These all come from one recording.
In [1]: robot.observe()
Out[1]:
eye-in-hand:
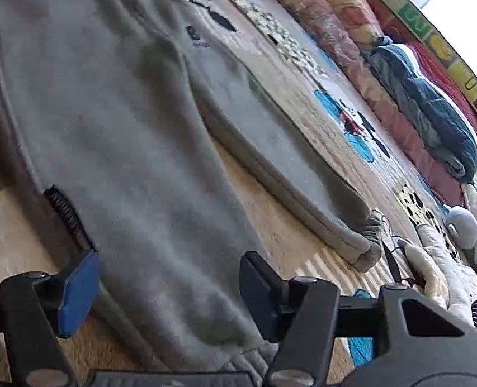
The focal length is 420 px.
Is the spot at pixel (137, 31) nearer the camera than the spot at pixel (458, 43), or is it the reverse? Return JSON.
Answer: {"estimate": "spot at pixel (137, 31)"}
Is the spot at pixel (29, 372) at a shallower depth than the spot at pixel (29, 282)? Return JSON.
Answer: {"estimate": true}
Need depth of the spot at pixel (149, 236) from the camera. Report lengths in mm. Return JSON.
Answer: {"estimate_mm": 225}
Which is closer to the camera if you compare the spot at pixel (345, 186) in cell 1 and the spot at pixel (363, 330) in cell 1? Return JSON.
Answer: {"estimate": "spot at pixel (363, 330) in cell 1"}
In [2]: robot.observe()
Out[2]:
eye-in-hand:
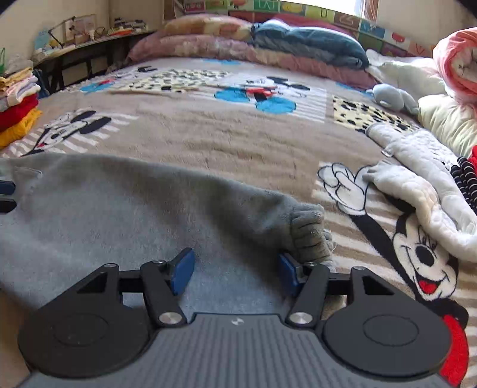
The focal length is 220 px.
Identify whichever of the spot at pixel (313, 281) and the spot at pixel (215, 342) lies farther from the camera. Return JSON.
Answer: {"estimate": "spot at pixel (313, 281)"}
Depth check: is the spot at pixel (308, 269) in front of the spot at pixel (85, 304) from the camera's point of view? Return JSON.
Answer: {"estimate": false}
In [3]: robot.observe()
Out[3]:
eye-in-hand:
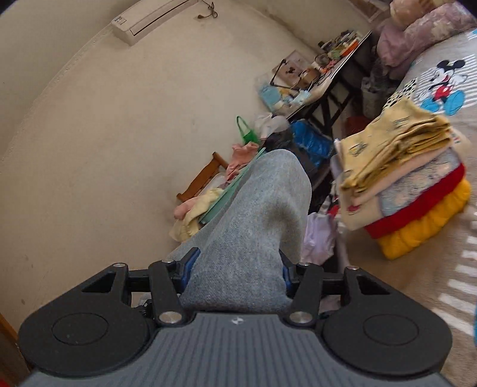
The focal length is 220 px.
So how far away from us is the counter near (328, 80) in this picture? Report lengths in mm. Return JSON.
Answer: {"estimate_mm": 944}
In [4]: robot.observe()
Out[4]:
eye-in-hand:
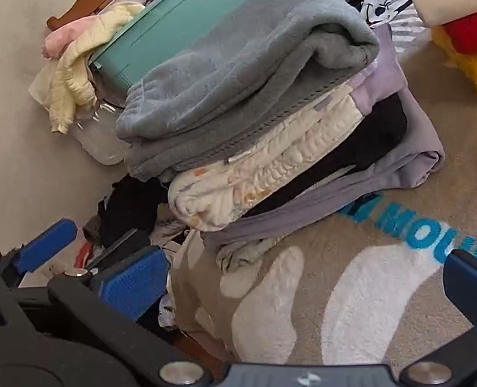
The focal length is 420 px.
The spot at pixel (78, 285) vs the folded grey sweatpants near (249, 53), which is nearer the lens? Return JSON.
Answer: {"estimate": "spot at pixel (78, 285)"}
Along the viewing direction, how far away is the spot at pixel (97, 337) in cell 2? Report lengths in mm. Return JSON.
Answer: {"estimate_mm": 41}
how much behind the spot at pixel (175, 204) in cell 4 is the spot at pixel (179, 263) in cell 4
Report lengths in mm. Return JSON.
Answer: {"estimate_mm": 215}
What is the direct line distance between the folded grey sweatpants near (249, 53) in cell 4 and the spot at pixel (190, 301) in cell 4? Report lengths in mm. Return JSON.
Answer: {"estimate_mm": 402}
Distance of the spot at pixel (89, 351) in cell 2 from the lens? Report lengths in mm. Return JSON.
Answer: {"estimate_mm": 35}
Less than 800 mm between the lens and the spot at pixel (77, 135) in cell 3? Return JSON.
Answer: {"estimate": false}
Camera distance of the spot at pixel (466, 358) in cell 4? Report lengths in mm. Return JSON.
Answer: {"estimate_mm": 58}
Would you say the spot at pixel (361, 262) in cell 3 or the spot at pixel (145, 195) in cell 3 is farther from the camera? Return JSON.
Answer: {"estimate": "spot at pixel (145, 195) in cell 3"}
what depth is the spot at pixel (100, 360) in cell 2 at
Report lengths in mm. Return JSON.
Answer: {"estimate_mm": 33}
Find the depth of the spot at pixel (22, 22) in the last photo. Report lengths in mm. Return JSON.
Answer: {"estimate_mm": 1218}
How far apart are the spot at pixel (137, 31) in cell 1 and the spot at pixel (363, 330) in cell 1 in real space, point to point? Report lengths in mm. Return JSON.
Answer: {"estimate_mm": 327}
